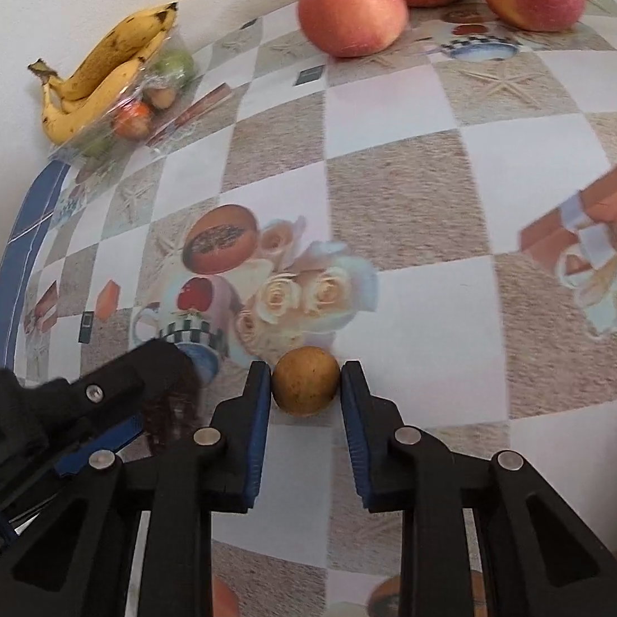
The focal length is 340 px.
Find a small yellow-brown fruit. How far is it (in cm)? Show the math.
Location: (307, 372)
Endpoints: (306, 346), (306, 416)
Size in pixels = 416 - 346 = 70 px
True size ~ 2.5 cm
Depth = focal length * true size / size in pixels = 340 * 2.5 / 70 = 12.1 cm
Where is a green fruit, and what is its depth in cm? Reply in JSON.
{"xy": [177, 64], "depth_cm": 27.0}
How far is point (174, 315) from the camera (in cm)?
18.2
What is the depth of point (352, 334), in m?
0.134
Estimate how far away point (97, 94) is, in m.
0.247
